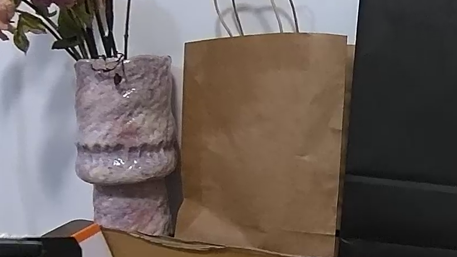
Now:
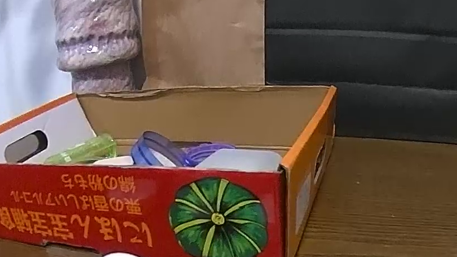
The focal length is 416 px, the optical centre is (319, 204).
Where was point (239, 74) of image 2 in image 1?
[307, 220]
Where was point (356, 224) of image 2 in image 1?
out of view
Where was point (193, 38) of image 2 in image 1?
[246, 165]
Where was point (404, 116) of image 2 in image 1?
out of view
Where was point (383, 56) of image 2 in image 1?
out of view
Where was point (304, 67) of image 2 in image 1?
[388, 226]
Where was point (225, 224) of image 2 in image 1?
out of view
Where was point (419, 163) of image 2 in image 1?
out of view
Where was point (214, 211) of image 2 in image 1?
out of view
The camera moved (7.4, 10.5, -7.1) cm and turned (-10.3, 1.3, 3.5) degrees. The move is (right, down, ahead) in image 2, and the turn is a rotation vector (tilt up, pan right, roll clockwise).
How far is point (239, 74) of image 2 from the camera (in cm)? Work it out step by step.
In image 1: (307, 220)
Lens distortion: too large to triangulate
Depth by eye: about 51.5 cm
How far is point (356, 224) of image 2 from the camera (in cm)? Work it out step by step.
In image 1: out of view, so can't triangulate
Depth by eye: about 30.3 cm
